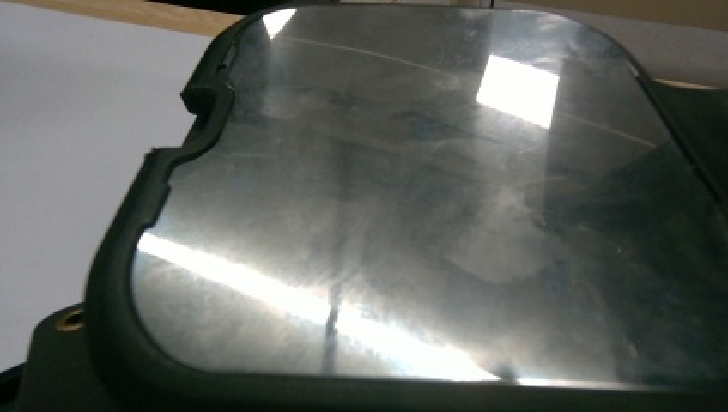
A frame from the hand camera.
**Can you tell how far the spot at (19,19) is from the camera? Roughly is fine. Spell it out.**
fourteen inches

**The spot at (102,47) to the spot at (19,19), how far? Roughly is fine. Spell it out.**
five inches

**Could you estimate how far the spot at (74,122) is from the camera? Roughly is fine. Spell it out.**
nine inches

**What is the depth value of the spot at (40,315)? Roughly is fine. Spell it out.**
six inches

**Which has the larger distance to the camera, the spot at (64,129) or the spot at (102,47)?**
the spot at (102,47)

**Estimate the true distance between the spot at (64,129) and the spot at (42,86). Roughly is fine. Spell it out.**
three inches

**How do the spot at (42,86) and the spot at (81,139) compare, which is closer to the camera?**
the spot at (81,139)

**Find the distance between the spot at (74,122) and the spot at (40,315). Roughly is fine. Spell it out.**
six inches

